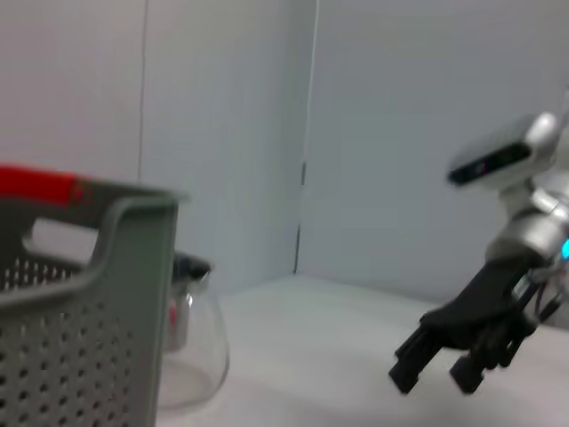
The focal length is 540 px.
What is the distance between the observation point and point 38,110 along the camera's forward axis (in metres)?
0.505

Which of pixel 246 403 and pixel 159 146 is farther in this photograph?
pixel 159 146

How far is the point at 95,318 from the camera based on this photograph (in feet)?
0.862

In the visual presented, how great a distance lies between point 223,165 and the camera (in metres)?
0.766

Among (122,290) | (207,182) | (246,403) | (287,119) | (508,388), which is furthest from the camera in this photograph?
(287,119)

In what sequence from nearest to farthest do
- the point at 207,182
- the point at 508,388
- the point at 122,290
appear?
the point at 122,290 → the point at 508,388 → the point at 207,182

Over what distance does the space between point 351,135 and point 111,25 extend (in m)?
0.479

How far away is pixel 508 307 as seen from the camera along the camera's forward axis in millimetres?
422

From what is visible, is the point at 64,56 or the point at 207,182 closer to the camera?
the point at 64,56

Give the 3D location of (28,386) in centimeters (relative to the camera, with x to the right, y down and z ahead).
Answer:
(-10.8, 7.3, 23.5)

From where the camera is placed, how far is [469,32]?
0.849m

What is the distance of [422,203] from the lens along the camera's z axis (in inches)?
34.84

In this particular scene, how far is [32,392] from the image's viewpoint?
0.237 m

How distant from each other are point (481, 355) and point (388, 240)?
49.5 centimetres

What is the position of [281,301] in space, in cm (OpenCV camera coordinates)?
(0.3, 12.5, 80.5)

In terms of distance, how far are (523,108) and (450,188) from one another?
0.157 meters

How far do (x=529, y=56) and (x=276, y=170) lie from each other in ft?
1.370

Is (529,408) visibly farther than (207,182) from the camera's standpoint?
No

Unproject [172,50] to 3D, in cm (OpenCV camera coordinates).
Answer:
(-12.7, -20.0, 65.3)

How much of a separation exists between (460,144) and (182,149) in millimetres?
442

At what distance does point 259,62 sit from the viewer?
0.820m

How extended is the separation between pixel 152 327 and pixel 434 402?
32.4 cm

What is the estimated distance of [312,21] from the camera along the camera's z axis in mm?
952
